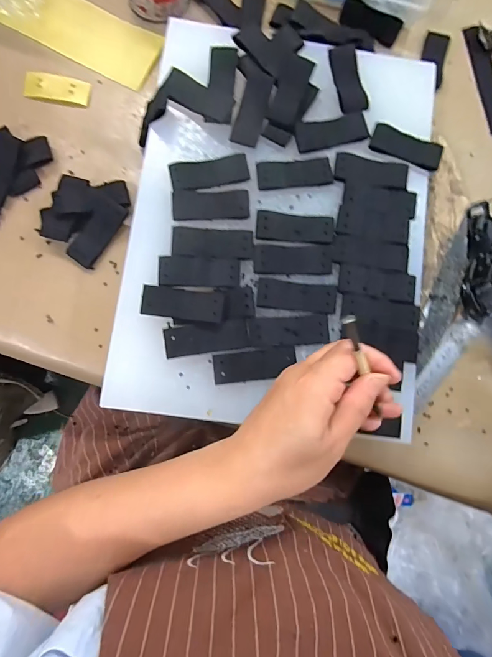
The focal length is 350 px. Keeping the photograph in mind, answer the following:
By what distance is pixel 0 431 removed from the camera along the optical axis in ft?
2.56

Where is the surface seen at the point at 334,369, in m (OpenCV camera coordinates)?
(0.053, 0.024, 0.211)

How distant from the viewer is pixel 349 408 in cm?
21.6

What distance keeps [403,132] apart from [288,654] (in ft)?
1.29

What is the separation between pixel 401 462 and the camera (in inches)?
12.45

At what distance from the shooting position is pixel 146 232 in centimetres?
29.3

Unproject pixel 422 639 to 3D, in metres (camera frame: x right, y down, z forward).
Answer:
(0.104, 0.185, 0.209)

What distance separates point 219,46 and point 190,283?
221mm

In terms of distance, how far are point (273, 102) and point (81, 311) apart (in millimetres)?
258

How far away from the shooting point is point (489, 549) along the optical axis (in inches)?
38.70

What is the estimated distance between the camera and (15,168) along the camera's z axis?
321 millimetres

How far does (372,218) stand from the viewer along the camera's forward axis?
0.31 meters

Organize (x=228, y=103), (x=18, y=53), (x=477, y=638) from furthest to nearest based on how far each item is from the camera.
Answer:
(x=477, y=638)
(x=18, y=53)
(x=228, y=103)

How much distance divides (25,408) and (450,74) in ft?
3.41

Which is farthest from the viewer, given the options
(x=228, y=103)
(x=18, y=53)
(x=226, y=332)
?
(x=18, y=53)

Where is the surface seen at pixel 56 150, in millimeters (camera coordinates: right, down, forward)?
(-183, -172, 335)

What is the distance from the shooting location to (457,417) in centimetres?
33.1

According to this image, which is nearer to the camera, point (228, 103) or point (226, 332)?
point (226, 332)

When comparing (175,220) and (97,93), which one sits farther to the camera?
(97,93)

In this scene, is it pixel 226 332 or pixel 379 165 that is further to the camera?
pixel 379 165

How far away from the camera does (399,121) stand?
32.3cm

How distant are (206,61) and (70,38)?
15.7cm

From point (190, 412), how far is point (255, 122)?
0.855 ft
